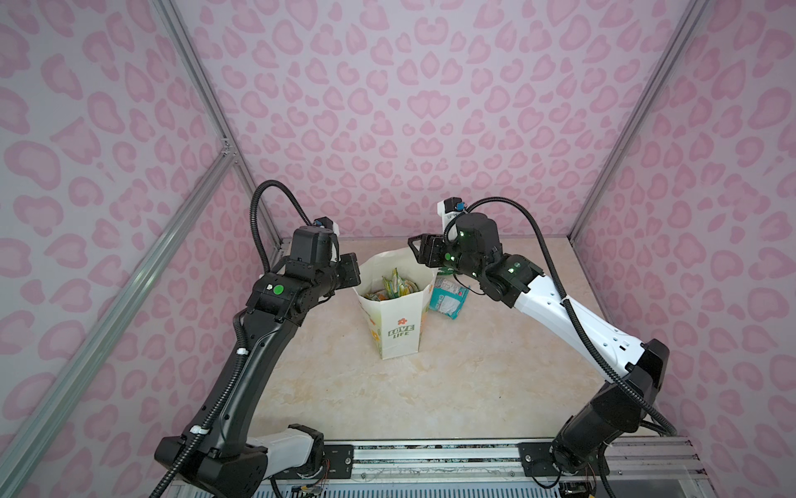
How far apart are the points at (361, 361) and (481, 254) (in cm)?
54.4
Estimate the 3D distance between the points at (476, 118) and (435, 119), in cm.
12.0
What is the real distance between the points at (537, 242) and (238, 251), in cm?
90.8
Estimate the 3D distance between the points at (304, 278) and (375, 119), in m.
0.62
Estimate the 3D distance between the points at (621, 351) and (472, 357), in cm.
51.4
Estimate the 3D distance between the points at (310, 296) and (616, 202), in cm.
104.6
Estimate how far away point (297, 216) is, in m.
1.18
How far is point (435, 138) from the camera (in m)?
0.97
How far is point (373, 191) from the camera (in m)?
1.10
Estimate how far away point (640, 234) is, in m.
0.94
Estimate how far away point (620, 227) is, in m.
1.02
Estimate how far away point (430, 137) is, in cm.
95.9
